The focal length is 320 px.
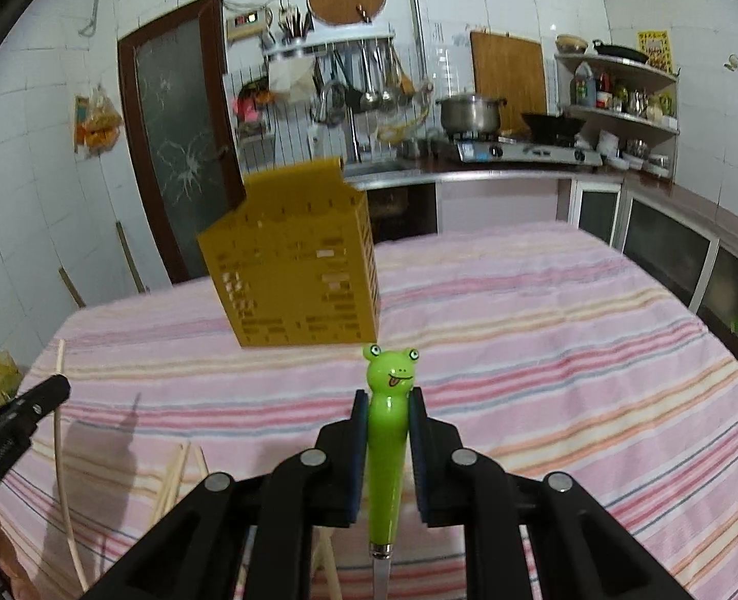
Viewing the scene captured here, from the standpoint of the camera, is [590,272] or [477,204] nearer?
[590,272]

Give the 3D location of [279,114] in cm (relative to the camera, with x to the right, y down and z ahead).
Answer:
(-43.5, -88.3, 127.4)

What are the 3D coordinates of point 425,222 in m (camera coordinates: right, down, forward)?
(0.204, -0.285, 1.121)

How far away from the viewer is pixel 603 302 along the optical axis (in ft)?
0.927

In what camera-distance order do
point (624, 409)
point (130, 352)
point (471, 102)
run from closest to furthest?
point (624, 409) < point (130, 352) < point (471, 102)

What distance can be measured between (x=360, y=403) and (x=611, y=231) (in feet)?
5.155

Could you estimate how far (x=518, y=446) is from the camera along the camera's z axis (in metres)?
0.179

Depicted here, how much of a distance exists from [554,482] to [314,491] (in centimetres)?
5.9

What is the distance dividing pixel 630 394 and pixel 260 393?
313 mm

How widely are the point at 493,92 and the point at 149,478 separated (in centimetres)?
181.1

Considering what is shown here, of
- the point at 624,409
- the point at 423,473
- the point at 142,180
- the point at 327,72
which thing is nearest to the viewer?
the point at 423,473

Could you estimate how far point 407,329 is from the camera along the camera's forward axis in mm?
305

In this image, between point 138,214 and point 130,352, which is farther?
point 138,214

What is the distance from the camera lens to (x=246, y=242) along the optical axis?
0.839ft

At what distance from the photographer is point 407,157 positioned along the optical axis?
52.11 inches

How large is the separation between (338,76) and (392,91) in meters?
0.256

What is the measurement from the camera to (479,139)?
1061 mm

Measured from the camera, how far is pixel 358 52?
3.647 feet

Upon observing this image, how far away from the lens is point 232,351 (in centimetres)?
31.5

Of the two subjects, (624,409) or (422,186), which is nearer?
(624,409)

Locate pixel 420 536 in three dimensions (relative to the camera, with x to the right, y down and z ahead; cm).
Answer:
(2.8, 13.5, 14.2)

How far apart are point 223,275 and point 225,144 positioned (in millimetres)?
1424

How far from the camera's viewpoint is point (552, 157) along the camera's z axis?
100.9 cm
